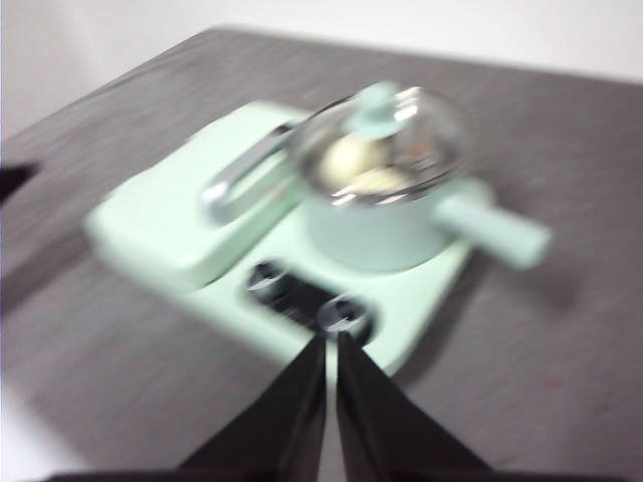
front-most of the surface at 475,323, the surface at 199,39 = The surface at 475,323
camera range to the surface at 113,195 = 0.49 m
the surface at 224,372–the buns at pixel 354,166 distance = 0.22 m
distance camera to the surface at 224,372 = 0.42 m
